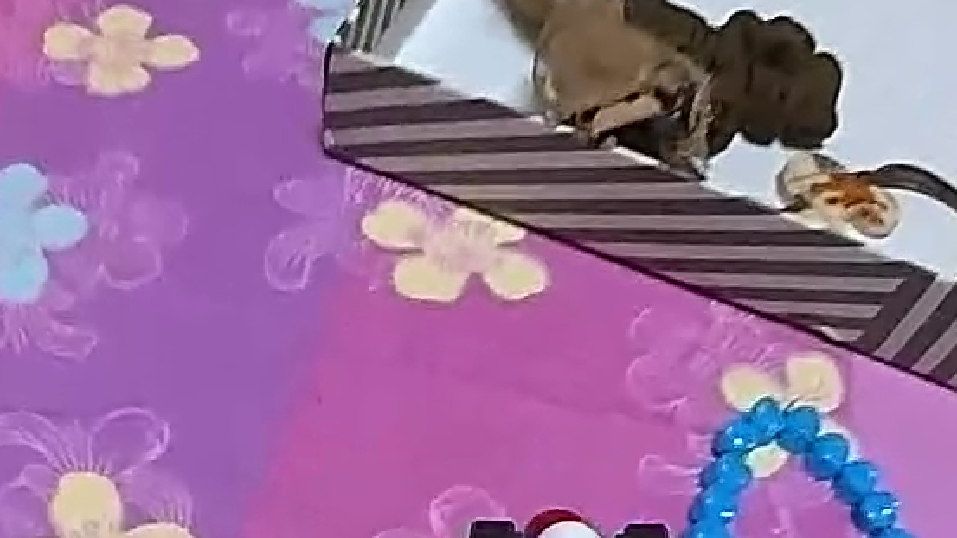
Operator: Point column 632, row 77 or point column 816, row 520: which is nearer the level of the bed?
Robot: Point column 816, row 520.
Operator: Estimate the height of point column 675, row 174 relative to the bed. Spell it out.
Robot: Four centimetres.
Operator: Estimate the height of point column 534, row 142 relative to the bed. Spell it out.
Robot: Three centimetres.
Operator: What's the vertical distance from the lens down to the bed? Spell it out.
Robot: Twenty centimetres.
